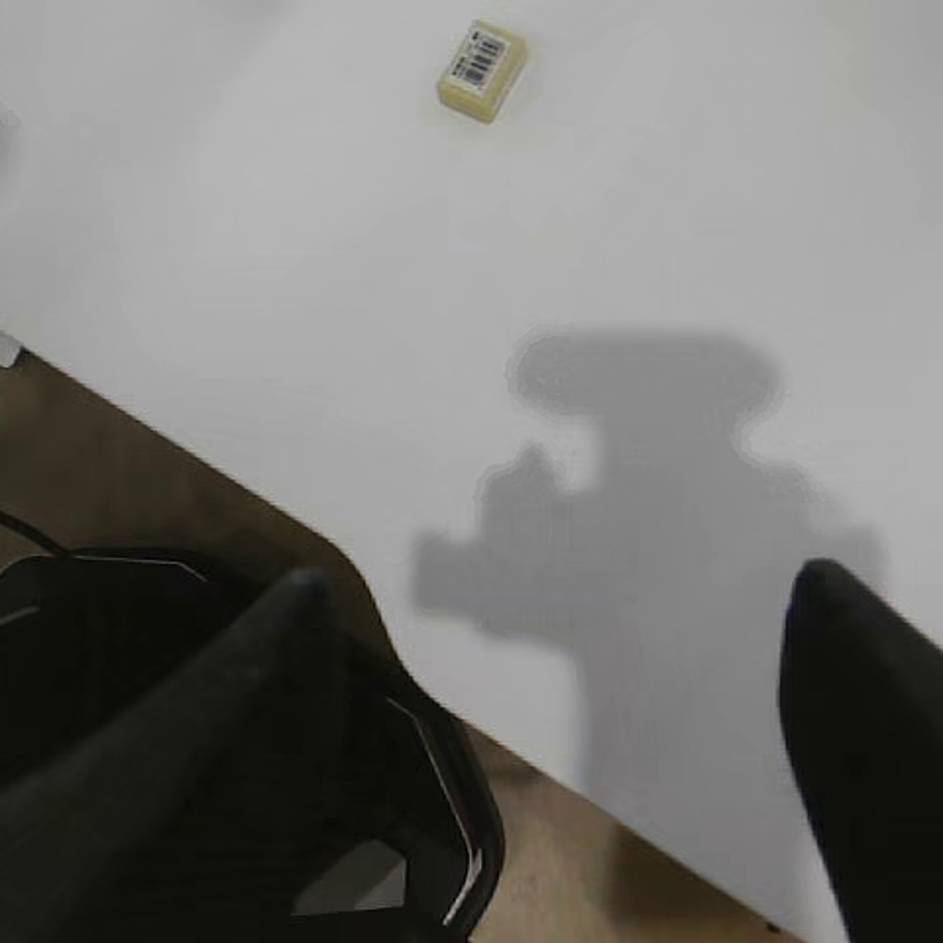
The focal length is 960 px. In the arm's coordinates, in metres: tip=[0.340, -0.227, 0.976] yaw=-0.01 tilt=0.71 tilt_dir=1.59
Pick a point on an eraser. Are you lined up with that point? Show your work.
Eraser: pixel (484, 69)
Where the gripper would land if it went straight down: (575, 681)
Error right in the image ~ -0.029 m
Error up in the image ~ 0.216 m
Image right, in the arm's axes = (cos(yaw), sin(yaw)) = (cos(-0.01), sin(-0.01)) = (1.000, -0.010)
Image up, in the arm's axes = (-sin(yaw), cos(yaw)) = (0.010, 1.000)
Move = error right * image right + error up * image up = -0.029 * (1.000, -0.010) + 0.216 * (0.010, 1.000) = (-0.027, 0.216) m
Target = tip + move = (0.340, -0.227) + (-0.027, 0.216) = (0.313, -0.011) m
Distance to move = sqrt((-0.027)**2 + 0.216**2) = 0.218 m
Lined up (within 0.02 m)? 0.218 >= 0.02, so no
